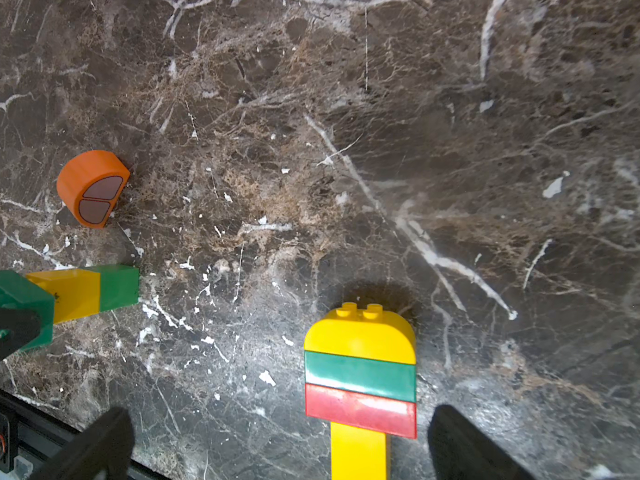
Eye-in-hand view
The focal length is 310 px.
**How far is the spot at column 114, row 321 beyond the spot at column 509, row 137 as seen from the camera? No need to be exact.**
95 millimetres

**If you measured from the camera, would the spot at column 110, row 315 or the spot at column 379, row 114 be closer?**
the spot at column 379, row 114

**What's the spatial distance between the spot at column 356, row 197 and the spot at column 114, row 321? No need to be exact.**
258 millimetres

